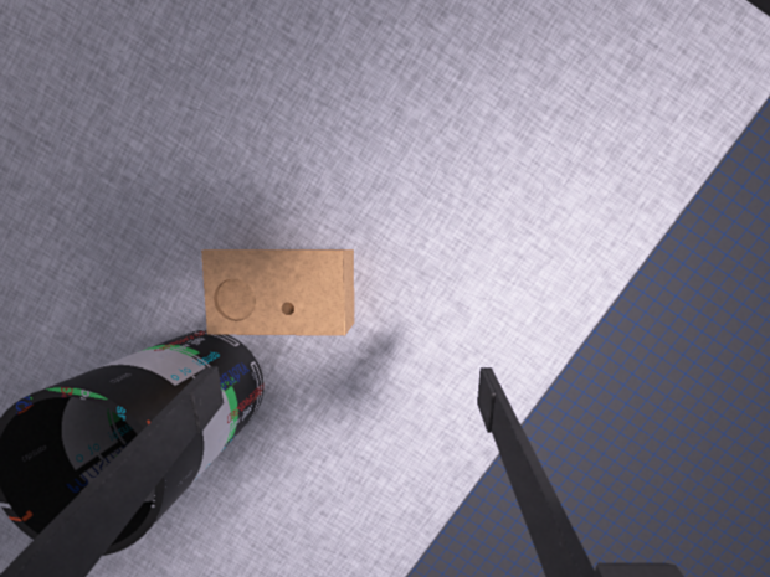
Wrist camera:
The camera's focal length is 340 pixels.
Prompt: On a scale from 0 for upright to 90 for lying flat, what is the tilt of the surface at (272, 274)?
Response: 90°

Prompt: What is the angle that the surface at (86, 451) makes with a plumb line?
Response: 0°

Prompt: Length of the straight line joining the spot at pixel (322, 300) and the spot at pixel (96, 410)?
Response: 5.3 inches

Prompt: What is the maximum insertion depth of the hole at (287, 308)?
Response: 0.5 inches

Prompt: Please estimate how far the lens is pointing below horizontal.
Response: 82°

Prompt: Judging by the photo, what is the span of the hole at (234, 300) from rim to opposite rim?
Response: 0.9 inches

